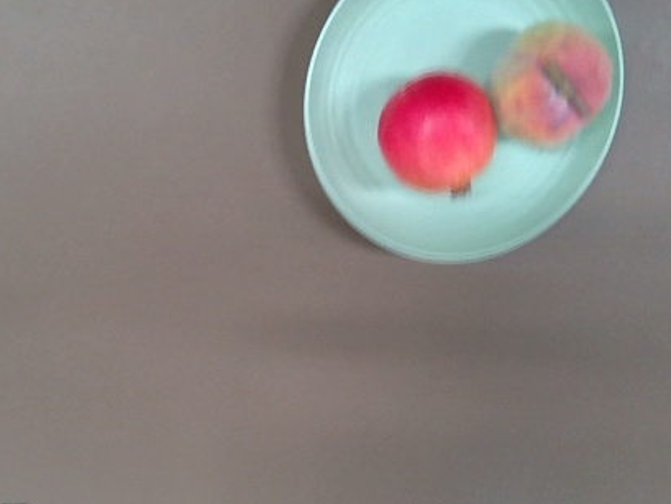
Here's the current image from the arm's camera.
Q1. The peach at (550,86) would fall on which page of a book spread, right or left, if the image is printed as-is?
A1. right

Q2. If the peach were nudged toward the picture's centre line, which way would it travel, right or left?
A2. left

